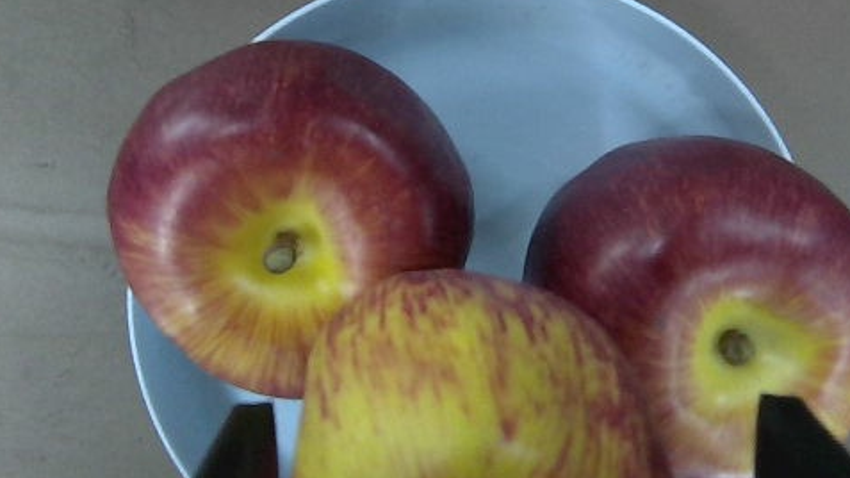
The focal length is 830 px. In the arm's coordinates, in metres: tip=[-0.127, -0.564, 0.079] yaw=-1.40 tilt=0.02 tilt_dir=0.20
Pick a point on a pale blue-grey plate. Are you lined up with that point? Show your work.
Pale blue-grey plate: at (556, 54)
Going straight down, the gripper lands at: (493, 298)
Error right in the image ≈ 0.017 m
Error up in the image ≈ 0.070 m
Image right, in the arm's axes = (cos(yaw), sin(yaw)) = (cos(-1.40), sin(-1.40)) = (0.170, -0.985)
Image up, in the arm's axes = (-sin(yaw), cos(yaw)) = (0.985, 0.170)
Move = error right · image right + error up · image up = 0.017 · (0.170, -0.985) + 0.070 · (0.985, 0.170) = (0.072, -0.005) m
Goal = tip + move = (-0.127, -0.564) + (0.072, -0.005) = (-0.055, -0.569) m
Distance to move = √(0.072² + (-0.005)²) = 0.072 m
Lined up (within 0.02 m)? 0.072 ≥ 0.02, so no
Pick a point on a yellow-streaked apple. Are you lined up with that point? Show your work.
Yellow-streaked apple: at (483, 425)
Going straight down, the gripper lands at: (493, 298)
Error right in the image ≈ -0.007 m
Error up in the image ≈ 0.020 m (measured parallel to the ground, though from here the point appears below the landing spot)
Image right, in the arm's axes = (cos(yaw), sin(yaw)) = (cos(-1.40), sin(-1.40)) = (0.170, -0.985)
Image up, in the arm's axes = (-sin(yaw), cos(yaw)) = (0.985, 0.170)
Move = error right · image right + error up · image up = -0.007 · (0.170, -0.985) + 0.020 · (0.985, 0.170) = (0.019, 0.010) m
Goal = tip + move = (-0.127, -0.564) + (0.019, 0.010) = (-0.108, -0.554) m
Distance to move = √(0.019² + 0.010²) = 0.021 m
Lined up (within 0.02 m)? 0.021 ≥ 0.02, so no
